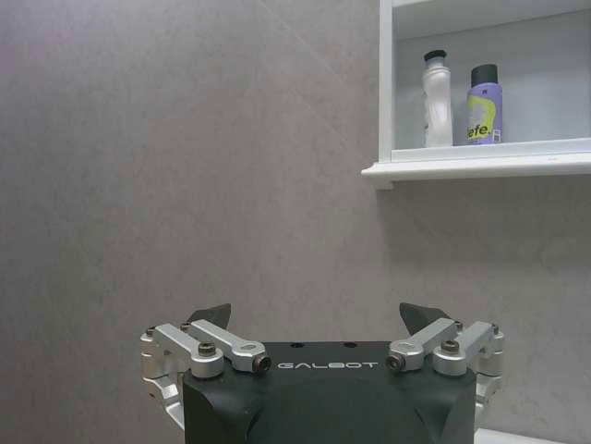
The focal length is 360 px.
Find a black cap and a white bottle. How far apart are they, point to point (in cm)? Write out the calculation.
Black cap: at (485, 73), depth ≈ 49.8 cm
White bottle: at (438, 74), depth ≈ 50.9 cm
Offset in the image plane ≈ 6.2 cm
Depth offset = 50.9 − 49.8 = 1.1 cm
Total distance = √(offset in the image plane² + depth offset²) = √(6.2² + 1.1²) = 6.3 cm
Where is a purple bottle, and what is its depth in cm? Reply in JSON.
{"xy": [485, 96], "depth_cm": 49.4}
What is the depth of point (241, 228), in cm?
69.7
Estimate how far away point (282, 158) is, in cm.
67.1
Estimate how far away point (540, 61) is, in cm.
52.6
